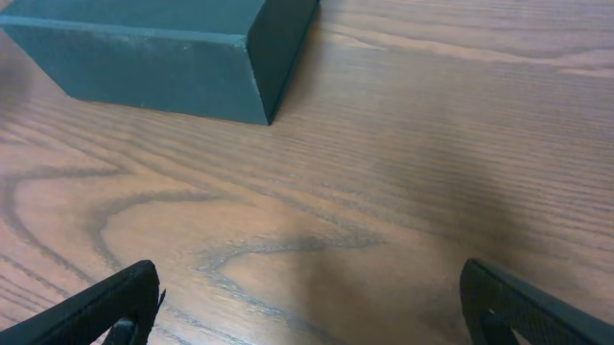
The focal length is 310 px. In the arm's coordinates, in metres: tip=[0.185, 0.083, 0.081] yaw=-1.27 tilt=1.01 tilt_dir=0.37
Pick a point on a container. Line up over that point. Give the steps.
Container: pixel (163, 48)
Where the gripper would land: (323, 325)
Gap right in the image ≈ -0.097 m
Gap up in the image ≈ 0.156 m
Image right, in the arm's axes = (cos(yaw), sin(yaw)) = (cos(-1.27), sin(-1.27)) = (0.296, -0.955)
Image up, in the arm's axes = (-sin(yaw), cos(yaw)) = (0.955, 0.296)
Move = gap right × image right + gap up × image up = -0.097 × (0.296, -0.955) + 0.156 × (0.955, 0.296) = (0.120, 0.139) m
Goal = tip + move = (0.185, 0.083) + (0.120, 0.139) = (0.305, 0.222) m
Length of the move = √(0.120² + 0.139²) = 0.184 m
Lined up already (within 0.02 m)? 0.184 ≥ 0.02, so no
